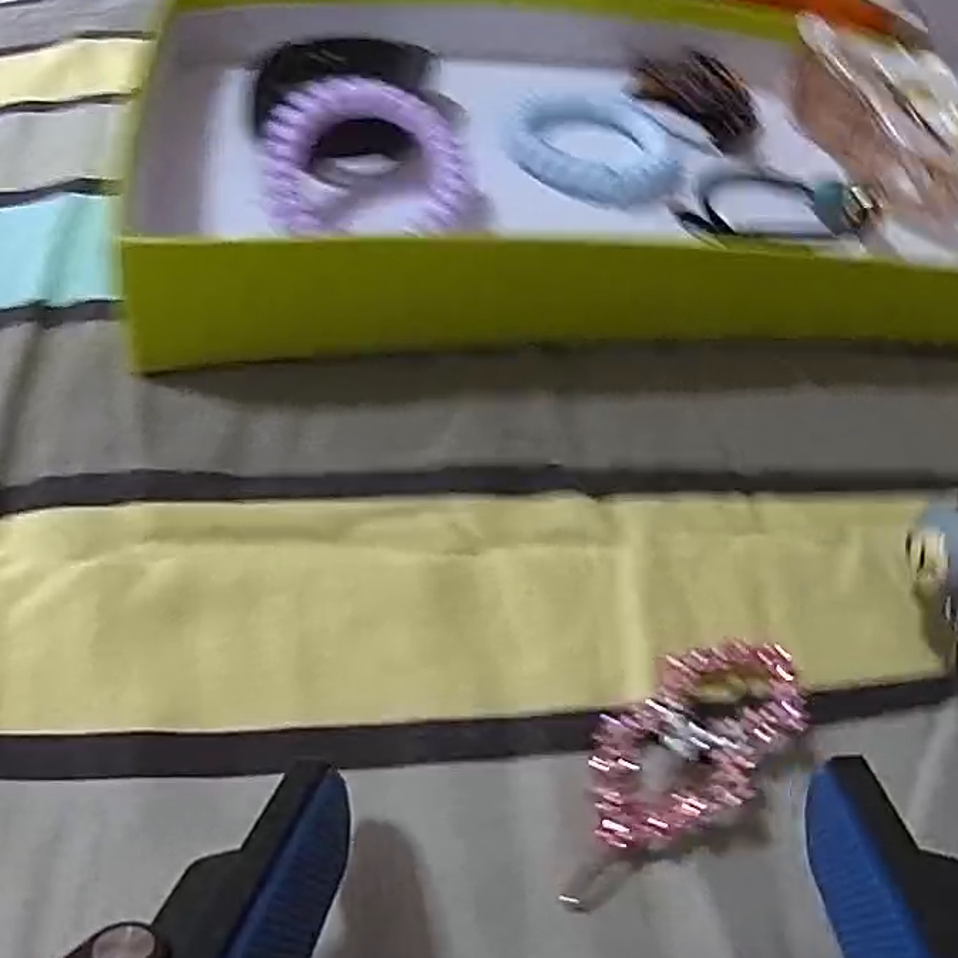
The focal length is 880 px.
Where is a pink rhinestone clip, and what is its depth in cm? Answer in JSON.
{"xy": [702, 749], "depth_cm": 14.1}
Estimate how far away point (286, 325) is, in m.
0.165
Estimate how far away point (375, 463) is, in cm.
16.6
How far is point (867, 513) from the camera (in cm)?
19.0
